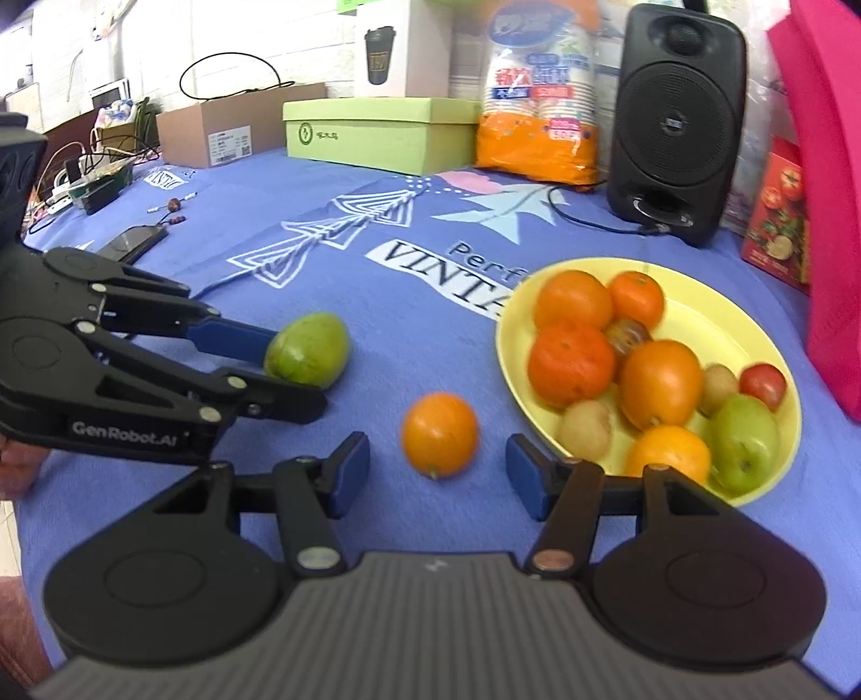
If this image were rotated a full 360 degrees, on which side of the mango would the orange at [440, 433] be, right or left?
(A) left
(B) right
Answer:
(B)
Which way, left or right in the image, would the mango be shoved if the orange at [440, 433] were pushed straight into it?
(A) left
(B) right
Answer:
(A)
